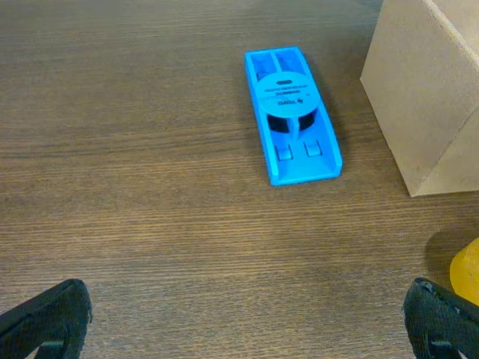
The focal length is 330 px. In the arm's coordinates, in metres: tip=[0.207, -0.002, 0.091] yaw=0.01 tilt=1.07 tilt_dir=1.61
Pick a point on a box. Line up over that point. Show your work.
Box: at (466, 79)
Going straight down, the gripper lands at: (256, 347)
Error right in the image ≈ 0.110 m
Error up in the image ≈ 0.111 m
Image right, in the arm's axes = (cos(yaw), sin(yaw)) = (cos(0.01), sin(0.01)) = (1.000, 0.010)
Image up, in the arm's axes = (-sin(yaw), cos(yaw)) = (-0.010, 1.000)
Move = error right × image right + error up × image up = 0.110 × (1.000, 0.010) + 0.111 × (-0.010, 1.000) = (0.109, 0.112) m
New position = tip + move = (0.207, -0.002) + (0.109, 0.112) = (0.316, 0.110) m
Distance to move = √(0.109² + 0.112²) = 0.156 m
Lined up already (within 0.02 m)? 0.156 ≥ 0.02, so no
